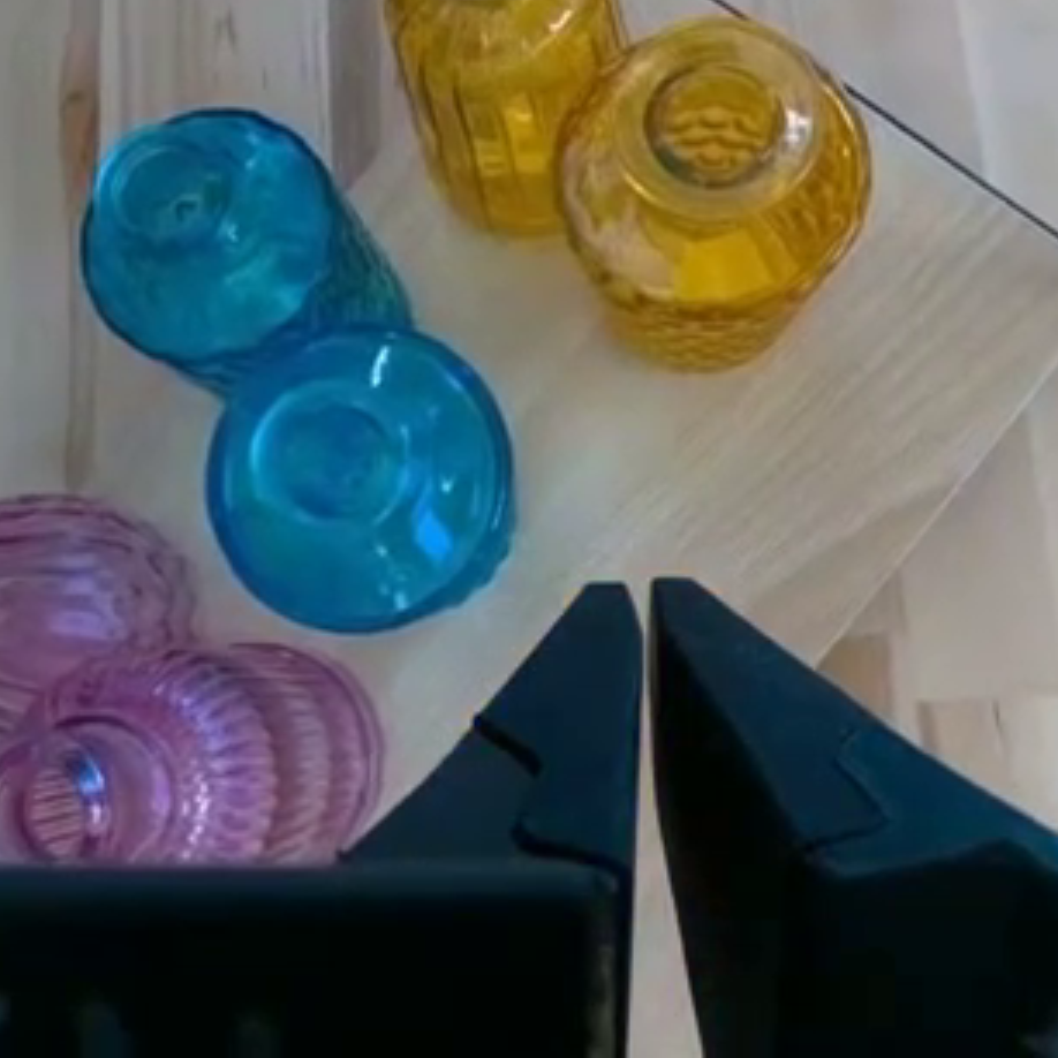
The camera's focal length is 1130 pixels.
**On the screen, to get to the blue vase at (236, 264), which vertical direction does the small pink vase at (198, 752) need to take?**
up

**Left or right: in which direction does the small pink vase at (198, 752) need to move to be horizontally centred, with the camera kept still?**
right

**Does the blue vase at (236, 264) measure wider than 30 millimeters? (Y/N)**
Y

